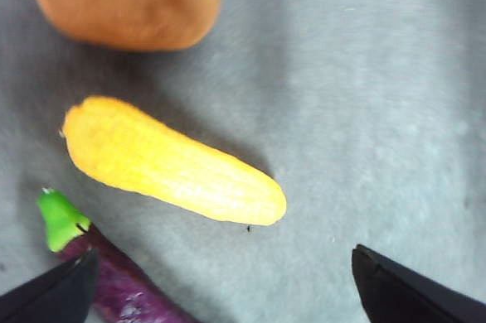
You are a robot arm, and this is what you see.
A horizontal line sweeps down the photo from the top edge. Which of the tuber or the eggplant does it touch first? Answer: The tuber.
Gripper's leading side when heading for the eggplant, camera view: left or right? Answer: Left.
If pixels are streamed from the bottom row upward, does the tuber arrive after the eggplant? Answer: Yes.
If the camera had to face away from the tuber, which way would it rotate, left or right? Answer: Right.
